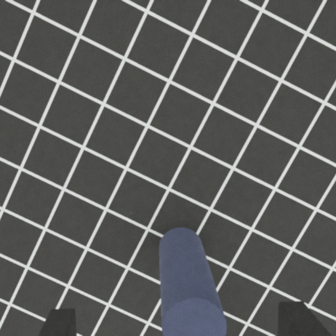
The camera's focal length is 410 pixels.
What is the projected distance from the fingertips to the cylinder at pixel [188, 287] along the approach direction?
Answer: about 1.2 in
